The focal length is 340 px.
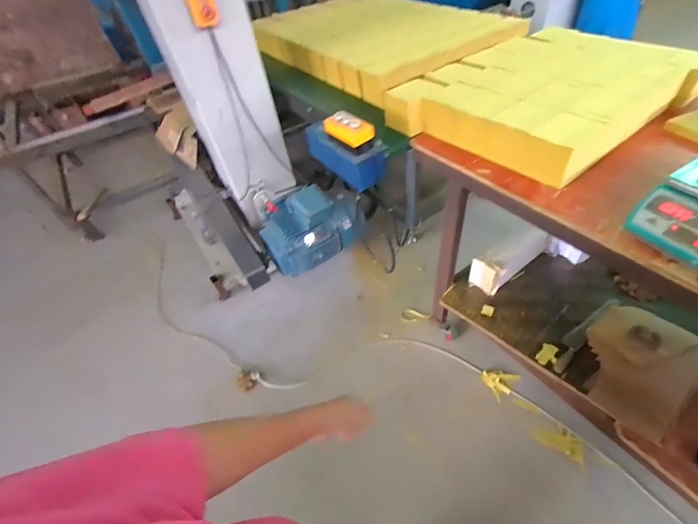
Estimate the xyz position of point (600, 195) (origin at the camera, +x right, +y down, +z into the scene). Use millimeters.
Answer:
(586, -154, 765)

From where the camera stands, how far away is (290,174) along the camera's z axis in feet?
5.40

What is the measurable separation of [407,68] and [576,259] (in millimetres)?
966

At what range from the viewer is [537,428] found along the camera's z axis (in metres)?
1.20

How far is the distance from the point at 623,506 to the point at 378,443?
764 mm

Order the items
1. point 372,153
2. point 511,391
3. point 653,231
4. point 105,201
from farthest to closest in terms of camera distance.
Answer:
1. point 105,201
2. point 511,391
3. point 372,153
4. point 653,231

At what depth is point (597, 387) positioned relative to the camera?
948 mm

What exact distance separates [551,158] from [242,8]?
1.16 m

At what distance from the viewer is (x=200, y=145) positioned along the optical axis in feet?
5.32

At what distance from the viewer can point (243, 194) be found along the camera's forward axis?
5.241 feet

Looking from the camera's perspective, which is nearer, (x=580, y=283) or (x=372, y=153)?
(x=372, y=153)

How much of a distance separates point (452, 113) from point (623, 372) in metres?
0.86

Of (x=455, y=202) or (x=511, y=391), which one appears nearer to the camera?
(x=455, y=202)

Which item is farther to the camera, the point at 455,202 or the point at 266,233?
the point at 266,233

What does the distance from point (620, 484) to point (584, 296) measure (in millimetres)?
589

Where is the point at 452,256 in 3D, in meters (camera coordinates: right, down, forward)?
(0.366, -0.020, 1.183)

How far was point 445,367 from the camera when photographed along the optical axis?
4.447 feet

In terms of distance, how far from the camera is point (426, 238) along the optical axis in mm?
1792

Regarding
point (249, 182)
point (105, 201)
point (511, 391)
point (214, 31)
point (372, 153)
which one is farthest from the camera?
point (105, 201)

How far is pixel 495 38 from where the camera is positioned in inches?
50.80

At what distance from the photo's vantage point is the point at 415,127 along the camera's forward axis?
1036mm

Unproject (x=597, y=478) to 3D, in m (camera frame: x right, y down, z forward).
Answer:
(0.775, 0.671, 1.020)

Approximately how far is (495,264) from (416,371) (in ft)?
1.73
